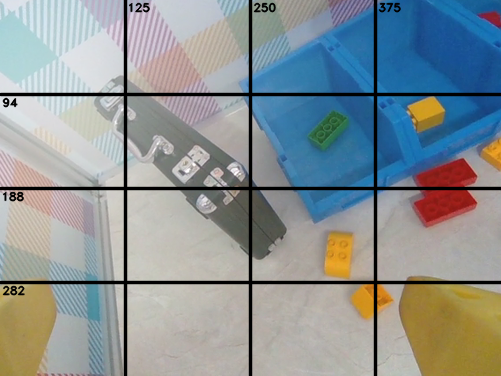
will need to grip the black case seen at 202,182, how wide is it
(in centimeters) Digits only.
6.2

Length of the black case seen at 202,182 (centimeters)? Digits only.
33.9

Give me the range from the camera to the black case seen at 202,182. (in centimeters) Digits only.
36.0

